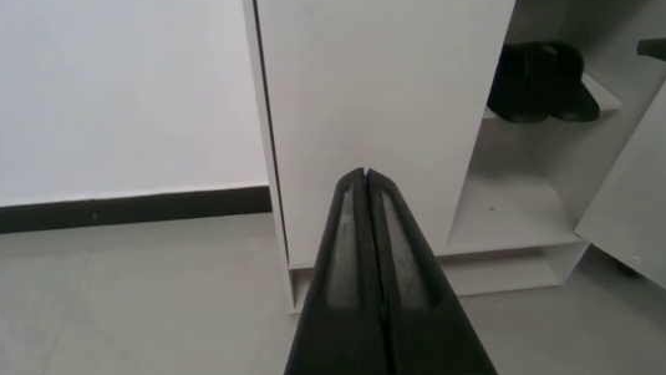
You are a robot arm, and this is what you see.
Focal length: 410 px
Check whether the distance from the camera to the black slippers at 543,82 exceeds 87 centimetres. Return a boolean. -> False
Camera-to-pixel 554,51 range (cm)? Reply in plain English. -> Maybe 56.2 centimetres.
I'm trying to figure out how much farther back pixel 542,328 is than pixel 314,228. Any idea (cm)? Reply in plain English. -> It's 14.2 centimetres farther away.
Could you estimate how far pixel 458,213 is from the camera (cm)? Reply in plain English. -> Approximately 63.6 centimetres.
is pixel 440,203 nearer to camera compared to pixel 15,194
Return a boolean. -> True
What's the distance from my viewpoint to pixel 153,4 (cm)? Reply in plain English. -> I'd estimate 55.2 centimetres.
